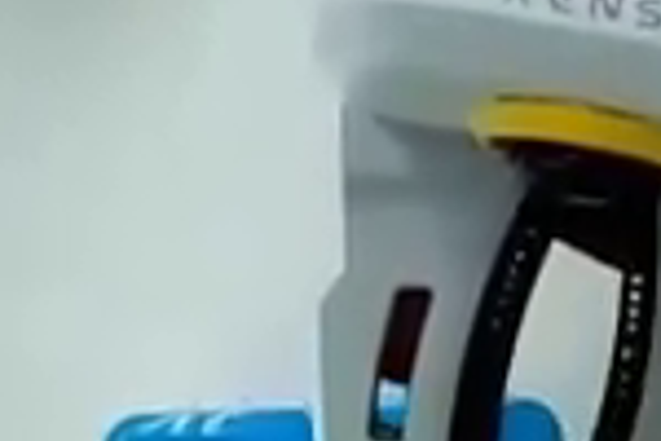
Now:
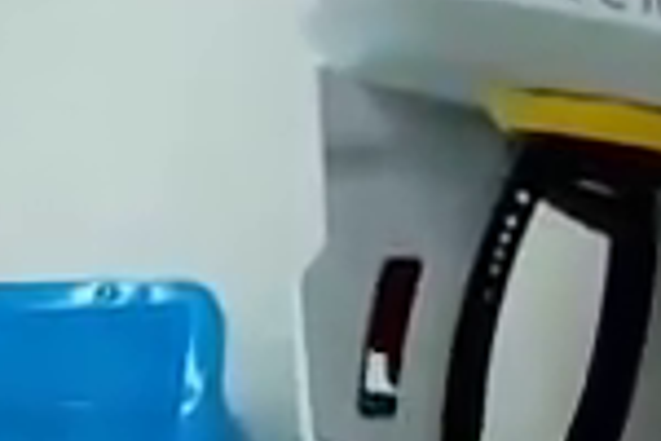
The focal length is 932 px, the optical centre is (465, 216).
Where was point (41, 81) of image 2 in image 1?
[273, 182]
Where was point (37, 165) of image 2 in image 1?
[287, 267]
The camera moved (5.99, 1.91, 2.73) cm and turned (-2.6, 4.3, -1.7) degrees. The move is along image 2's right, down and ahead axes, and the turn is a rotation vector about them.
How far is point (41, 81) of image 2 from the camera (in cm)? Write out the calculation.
Same point in image 1: (273, 182)
Lens distortion: too large to triangulate
Depth by eye ≈ 32.8 cm
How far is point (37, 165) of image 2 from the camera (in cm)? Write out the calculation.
Same point in image 1: (287, 267)
Lens distortion: too large to triangulate
Depth by eye ≈ 30.2 cm
